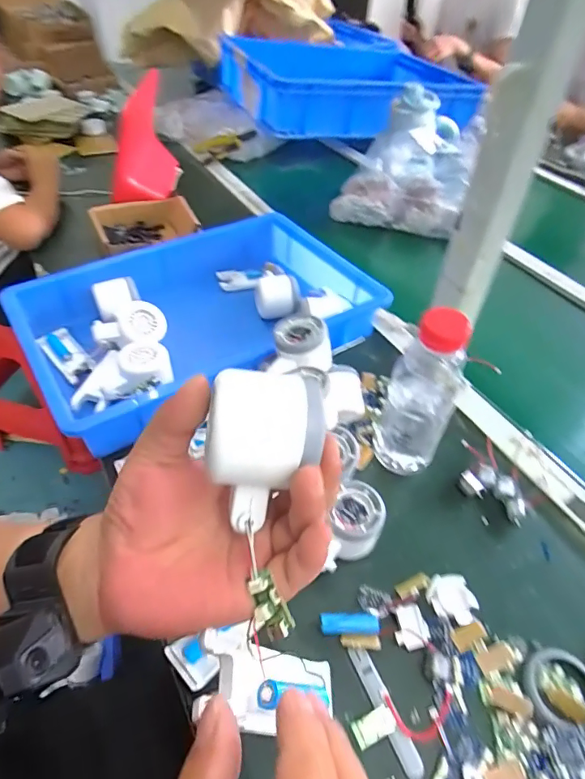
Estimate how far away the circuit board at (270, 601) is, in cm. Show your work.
Edges: (261, 570), (277, 639)
Actual size: about 3.5 cm
Size in pixels = sqrt((277 - 261)^2 + (639 - 570)^2) = 71 px
Focal length: about 460 px
Depth = focal length * actual size / size in pixels = 460 * 3.5 / 71 = 22.7 cm
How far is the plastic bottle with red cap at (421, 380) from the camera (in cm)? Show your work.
Edges: (459, 312), (386, 470)
Actual size: about 17.2 cm
Size in pixels = sqrt((459 - 386)^2 + (470 - 312)^2) = 174 px
Depth = focal length * actual size / size in pixels = 460 * 17.2 / 174 = 45.5 cm
